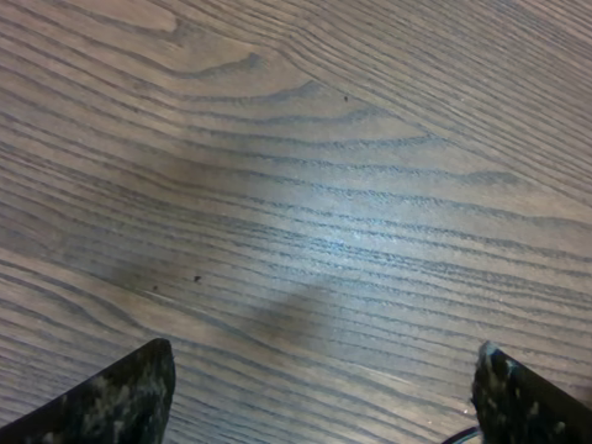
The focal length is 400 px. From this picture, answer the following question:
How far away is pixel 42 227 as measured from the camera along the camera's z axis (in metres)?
0.177

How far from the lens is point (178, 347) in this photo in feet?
0.590

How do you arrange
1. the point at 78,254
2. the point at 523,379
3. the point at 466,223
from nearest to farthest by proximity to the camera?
the point at 523,379 < the point at 78,254 < the point at 466,223

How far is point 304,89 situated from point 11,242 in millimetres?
143

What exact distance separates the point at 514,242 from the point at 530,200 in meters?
0.025

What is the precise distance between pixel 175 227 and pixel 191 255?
0.047ft

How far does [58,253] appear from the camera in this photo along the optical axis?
0.581 feet

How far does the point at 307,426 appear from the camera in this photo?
183 mm

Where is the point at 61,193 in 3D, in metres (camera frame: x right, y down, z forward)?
(-0.100, -0.012, 0.179)

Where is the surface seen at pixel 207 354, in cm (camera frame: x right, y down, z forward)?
(-3.9, 5.9, 18.1)

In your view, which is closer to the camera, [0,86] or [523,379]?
[523,379]

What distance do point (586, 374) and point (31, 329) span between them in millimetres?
269

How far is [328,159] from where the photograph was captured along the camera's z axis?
0.193 meters

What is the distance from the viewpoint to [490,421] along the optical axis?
3.31 inches

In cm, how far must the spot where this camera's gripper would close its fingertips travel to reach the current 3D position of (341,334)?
9.6

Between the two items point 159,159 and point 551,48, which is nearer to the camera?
point 159,159

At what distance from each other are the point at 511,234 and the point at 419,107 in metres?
0.082

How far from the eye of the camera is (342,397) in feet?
0.611

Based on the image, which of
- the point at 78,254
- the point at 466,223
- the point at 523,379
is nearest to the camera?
the point at 523,379

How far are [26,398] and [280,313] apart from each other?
4.25 inches

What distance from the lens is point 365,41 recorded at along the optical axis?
0.199 metres

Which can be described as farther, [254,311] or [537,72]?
[537,72]

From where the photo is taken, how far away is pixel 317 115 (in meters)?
0.194

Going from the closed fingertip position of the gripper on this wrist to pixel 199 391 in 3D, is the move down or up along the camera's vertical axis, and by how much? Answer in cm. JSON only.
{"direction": "down", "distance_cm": 4.1}

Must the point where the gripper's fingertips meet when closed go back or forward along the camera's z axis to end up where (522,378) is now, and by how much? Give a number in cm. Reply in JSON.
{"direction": "back", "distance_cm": 2.3}

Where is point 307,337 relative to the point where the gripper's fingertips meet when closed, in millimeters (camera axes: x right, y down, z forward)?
(-2, 20, 91)

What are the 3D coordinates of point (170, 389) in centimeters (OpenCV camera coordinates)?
(-2.9, 4.0, 9.7)
